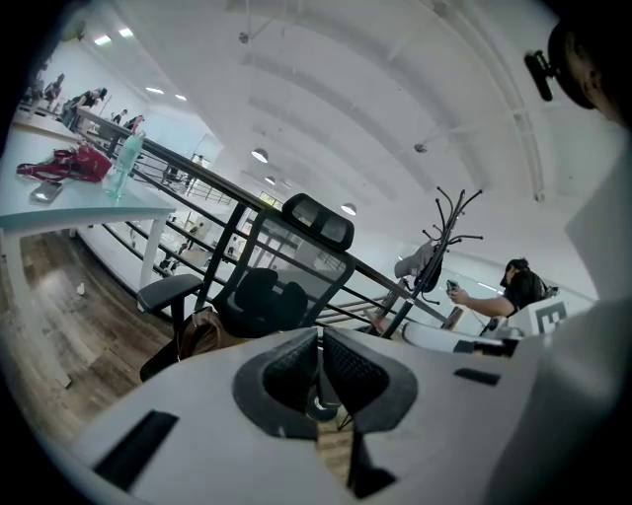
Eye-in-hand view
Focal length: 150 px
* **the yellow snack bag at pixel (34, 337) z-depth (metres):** Yellow snack bag not visible.
